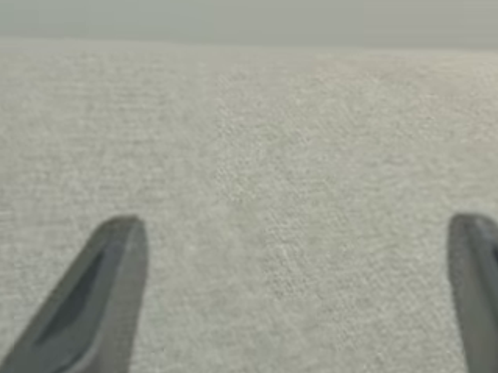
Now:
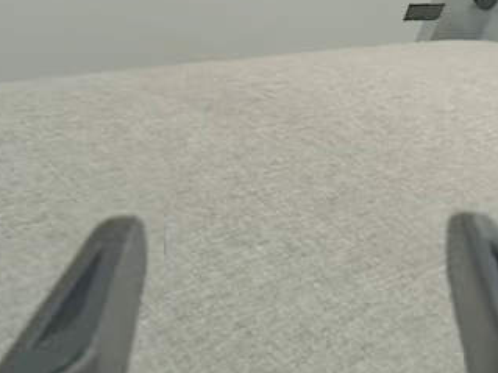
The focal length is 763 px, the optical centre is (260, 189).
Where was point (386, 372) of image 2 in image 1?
hidden
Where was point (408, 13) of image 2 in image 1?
out of view
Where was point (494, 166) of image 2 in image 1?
out of view
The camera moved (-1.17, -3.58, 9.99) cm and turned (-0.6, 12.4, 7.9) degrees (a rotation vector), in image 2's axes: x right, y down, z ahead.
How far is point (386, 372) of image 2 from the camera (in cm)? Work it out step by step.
In image 1: hidden, so can't triangulate
Depth ≈ 21.5 cm
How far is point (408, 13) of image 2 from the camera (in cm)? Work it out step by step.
In image 1: out of view, so can't triangulate
Depth ≈ 84.1 cm
